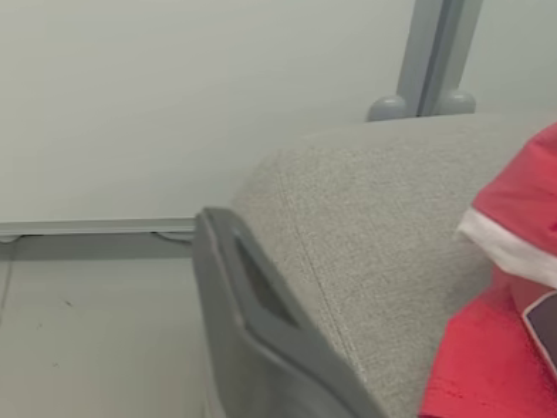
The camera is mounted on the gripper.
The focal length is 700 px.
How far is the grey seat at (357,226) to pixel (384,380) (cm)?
11.1 cm

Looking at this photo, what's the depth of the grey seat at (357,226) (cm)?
44.4 cm

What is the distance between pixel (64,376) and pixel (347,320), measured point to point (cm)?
44.5 cm

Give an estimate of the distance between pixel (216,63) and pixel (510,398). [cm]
52.3 cm

